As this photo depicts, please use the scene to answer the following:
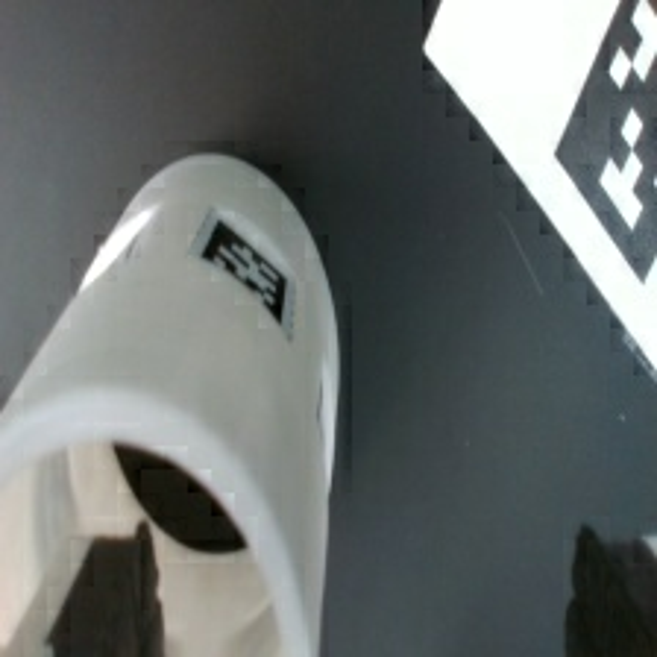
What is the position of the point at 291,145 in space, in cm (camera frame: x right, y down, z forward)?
(-1.5, -3.5, 16.2)

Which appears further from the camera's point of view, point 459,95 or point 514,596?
point 514,596

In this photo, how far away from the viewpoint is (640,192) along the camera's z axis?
175 mm

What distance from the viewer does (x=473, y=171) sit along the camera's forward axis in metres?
0.169

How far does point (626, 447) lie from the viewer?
189mm

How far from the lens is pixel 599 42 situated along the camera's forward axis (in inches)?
6.55

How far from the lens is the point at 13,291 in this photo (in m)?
0.160

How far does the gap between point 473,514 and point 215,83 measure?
135 mm

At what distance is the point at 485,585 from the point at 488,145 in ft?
0.329

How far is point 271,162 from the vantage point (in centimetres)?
16.2

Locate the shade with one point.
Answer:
(183,368)

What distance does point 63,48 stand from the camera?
152mm

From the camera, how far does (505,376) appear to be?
0.180 m

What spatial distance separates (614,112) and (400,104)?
3.13 inches

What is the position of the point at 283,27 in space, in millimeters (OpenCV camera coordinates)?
(-17, -56, 157)

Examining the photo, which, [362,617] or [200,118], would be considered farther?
[362,617]

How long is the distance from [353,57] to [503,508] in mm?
116
